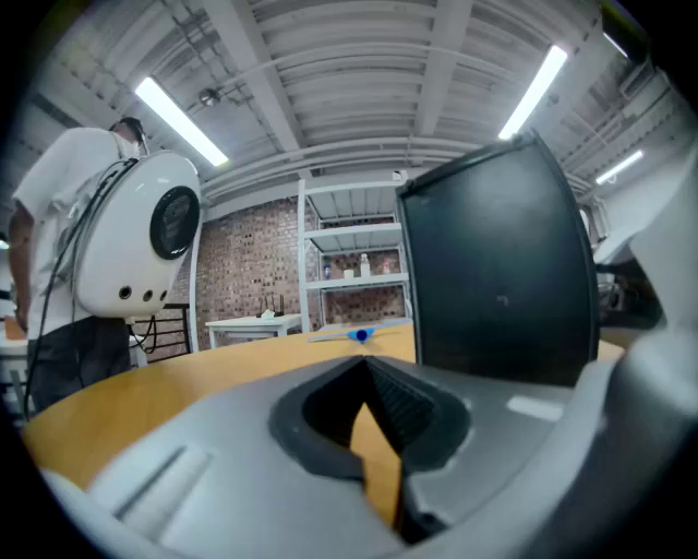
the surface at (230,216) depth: 225.3 centimetres
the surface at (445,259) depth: 14.5 centimetres
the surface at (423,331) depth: 16.5 centimetres
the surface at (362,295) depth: 185.4 centimetres
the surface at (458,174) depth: 12.5 centimetres
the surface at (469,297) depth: 12.8 centimetres
